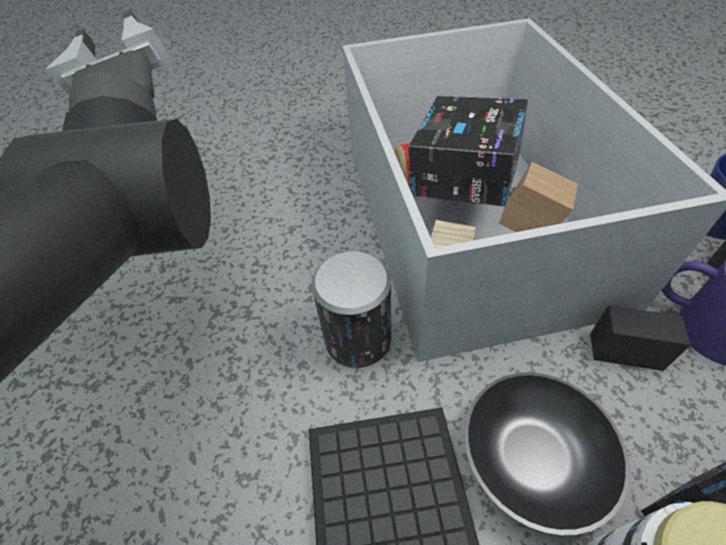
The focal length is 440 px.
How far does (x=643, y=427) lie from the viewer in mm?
410

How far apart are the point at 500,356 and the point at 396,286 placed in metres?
0.14

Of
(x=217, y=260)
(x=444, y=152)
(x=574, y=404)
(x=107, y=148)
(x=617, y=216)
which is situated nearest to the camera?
(x=107, y=148)

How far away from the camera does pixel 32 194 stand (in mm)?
252

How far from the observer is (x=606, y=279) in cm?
41.3

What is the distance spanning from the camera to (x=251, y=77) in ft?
2.91

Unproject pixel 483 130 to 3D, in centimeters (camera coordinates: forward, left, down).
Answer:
(47.5, -13.1, -15.5)

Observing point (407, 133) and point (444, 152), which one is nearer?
point (444, 152)

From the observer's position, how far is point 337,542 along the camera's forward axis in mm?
350

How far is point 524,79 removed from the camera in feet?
2.05

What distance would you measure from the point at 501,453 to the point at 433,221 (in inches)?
12.11

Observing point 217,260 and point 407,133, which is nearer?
point 217,260

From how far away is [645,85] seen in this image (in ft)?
2.59

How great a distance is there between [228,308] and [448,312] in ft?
0.89

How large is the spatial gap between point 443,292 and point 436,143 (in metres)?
0.18

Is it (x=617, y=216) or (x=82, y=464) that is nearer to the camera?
(x=617, y=216)

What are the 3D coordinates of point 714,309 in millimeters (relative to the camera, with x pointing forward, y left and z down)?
(422, -340, 36)

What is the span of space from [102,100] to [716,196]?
50.2cm

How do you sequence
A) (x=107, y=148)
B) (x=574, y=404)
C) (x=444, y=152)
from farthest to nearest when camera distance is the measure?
1. (x=444, y=152)
2. (x=574, y=404)
3. (x=107, y=148)

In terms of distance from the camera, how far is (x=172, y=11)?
44.79 inches

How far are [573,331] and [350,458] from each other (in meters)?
0.28

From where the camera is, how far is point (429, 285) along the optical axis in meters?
0.36

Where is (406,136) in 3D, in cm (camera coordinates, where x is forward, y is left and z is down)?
(68.9, -6.8, -21.5)
